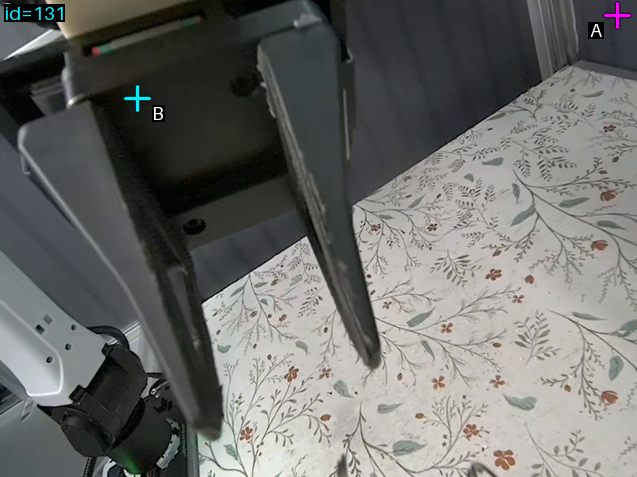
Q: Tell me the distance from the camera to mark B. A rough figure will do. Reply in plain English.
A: The camera depth at mark B is 0.13 m.
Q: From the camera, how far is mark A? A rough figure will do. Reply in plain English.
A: The range from the camera to mark A is 0.67 m.
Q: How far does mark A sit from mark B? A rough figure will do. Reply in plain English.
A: Mark B and mark A are 0.76 m apart.
